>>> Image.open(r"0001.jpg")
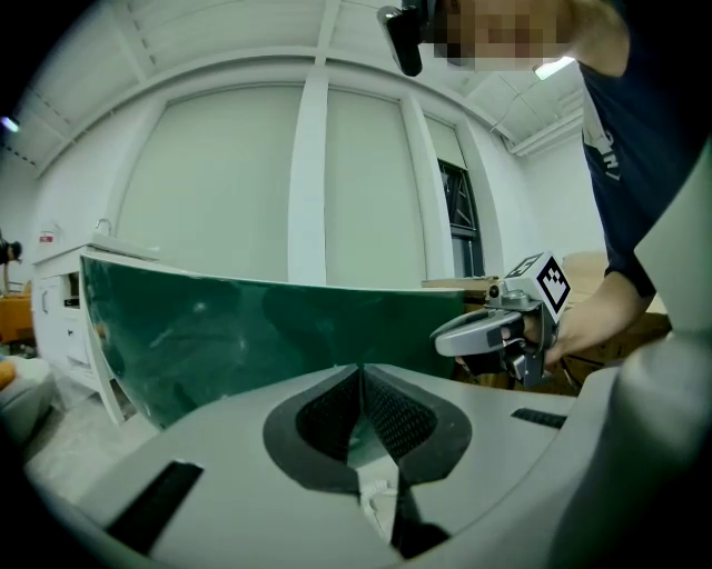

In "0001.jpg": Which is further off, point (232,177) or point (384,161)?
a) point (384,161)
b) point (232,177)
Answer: a) point (384,161)
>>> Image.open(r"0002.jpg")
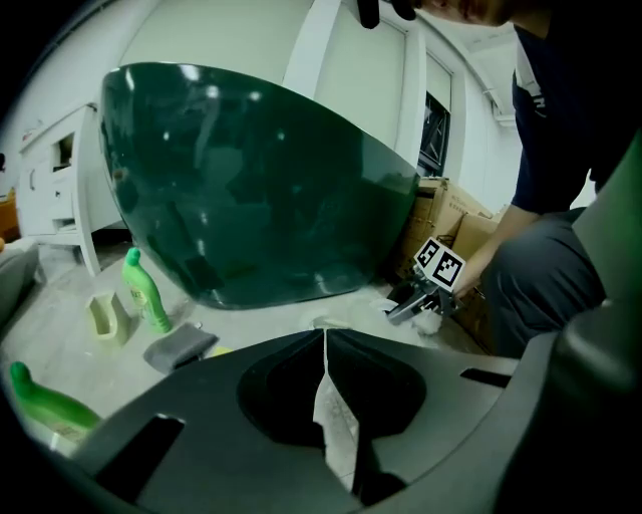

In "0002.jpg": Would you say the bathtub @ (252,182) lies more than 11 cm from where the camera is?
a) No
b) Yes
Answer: b) Yes
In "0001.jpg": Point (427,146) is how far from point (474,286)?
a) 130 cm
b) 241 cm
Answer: a) 130 cm
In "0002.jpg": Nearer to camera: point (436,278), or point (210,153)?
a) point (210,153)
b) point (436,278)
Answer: a) point (210,153)
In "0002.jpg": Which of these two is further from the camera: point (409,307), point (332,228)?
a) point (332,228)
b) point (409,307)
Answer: a) point (332,228)
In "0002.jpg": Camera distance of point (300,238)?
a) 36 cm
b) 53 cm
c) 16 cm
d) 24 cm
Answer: a) 36 cm
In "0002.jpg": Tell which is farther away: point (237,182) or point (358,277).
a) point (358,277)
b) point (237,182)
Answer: a) point (358,277)
